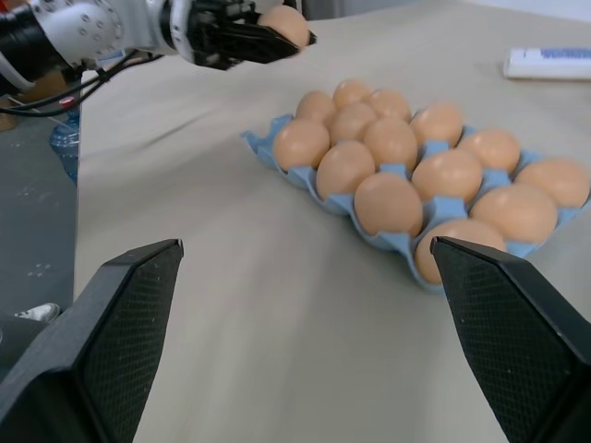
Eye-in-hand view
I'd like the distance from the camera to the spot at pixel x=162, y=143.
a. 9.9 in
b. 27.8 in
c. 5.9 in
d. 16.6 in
d
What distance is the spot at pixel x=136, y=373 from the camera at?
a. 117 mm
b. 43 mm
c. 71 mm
c
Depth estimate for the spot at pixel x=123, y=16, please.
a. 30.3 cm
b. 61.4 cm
a
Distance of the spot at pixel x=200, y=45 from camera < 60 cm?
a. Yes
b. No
a
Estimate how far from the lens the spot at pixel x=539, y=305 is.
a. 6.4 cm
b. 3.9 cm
a
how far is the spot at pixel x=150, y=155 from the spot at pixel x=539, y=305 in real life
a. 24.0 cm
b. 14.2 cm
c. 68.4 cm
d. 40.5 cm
d
